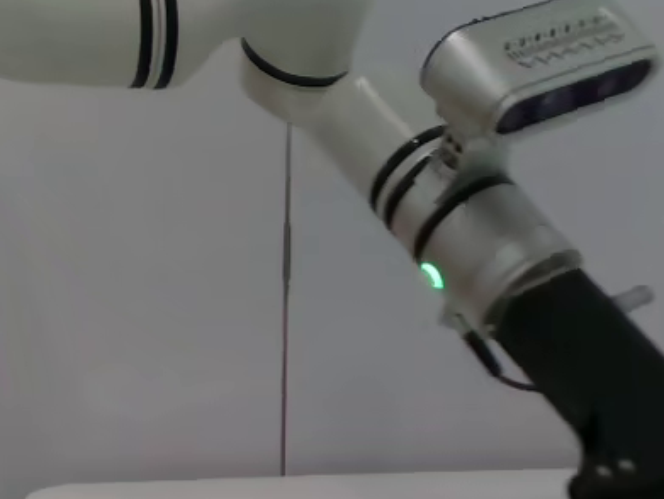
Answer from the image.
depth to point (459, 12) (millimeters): 719
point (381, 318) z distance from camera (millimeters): 737
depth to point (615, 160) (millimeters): 758
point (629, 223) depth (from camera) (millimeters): 766
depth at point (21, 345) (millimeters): 689
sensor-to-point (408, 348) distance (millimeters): 744
